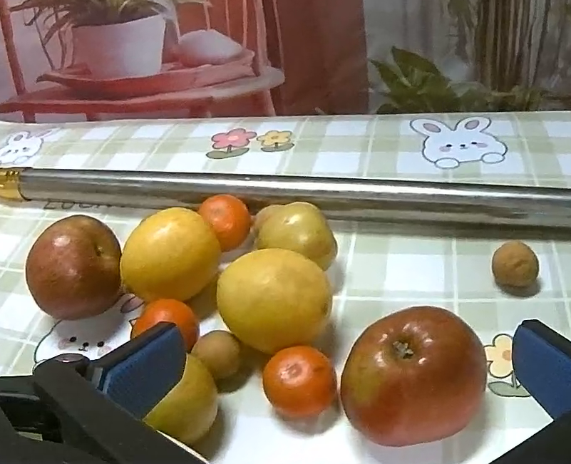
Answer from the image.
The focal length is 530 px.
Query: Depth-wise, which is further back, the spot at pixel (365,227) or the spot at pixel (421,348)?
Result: spot at pixel (365,227)
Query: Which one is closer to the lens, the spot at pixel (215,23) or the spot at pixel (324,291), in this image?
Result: spot at pixel (324,291)
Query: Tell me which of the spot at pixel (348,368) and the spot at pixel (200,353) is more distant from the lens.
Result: spot at pixel (200,353)
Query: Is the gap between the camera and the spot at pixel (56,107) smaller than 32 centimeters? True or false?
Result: false
